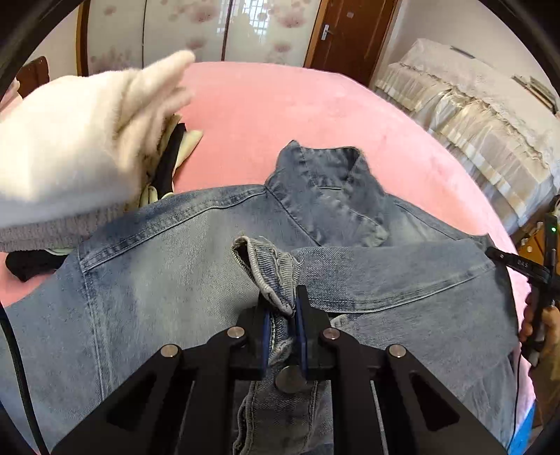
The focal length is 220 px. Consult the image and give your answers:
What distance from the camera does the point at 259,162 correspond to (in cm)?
28.4

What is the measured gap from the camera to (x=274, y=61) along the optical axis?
1.357 metres

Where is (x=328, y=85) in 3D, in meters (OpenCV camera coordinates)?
(0.208, -0.636, 0.724)

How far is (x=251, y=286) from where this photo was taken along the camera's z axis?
0.164 meters

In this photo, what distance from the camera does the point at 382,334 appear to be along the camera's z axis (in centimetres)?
15.1

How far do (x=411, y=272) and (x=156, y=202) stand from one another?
26.1 centimetres

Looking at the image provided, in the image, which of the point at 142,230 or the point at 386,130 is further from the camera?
the point at 386,130

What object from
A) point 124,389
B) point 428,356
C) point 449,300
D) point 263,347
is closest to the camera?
point 124,389

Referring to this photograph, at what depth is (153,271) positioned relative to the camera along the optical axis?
147 mm

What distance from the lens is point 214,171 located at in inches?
10.26

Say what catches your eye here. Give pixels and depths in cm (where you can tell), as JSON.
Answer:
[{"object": "wooden door", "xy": [347, 35]}, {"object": "sleeve cuff", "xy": [270, 270], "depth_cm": 11.2}, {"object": "pink bedspread", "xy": [298, 116], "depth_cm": 42.0}, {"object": "blue denim jacket", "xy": [196, 280], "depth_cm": 15.4}]

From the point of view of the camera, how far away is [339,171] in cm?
25.4

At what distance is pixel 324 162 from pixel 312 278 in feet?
0.532

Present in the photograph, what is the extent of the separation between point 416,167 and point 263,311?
0.456 m

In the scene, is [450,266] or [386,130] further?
[386,130]

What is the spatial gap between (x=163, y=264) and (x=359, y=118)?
573 millimetres

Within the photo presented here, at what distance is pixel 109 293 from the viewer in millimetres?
127

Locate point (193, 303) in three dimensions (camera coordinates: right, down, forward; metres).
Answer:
(-0.063, 0.049, 0.144)
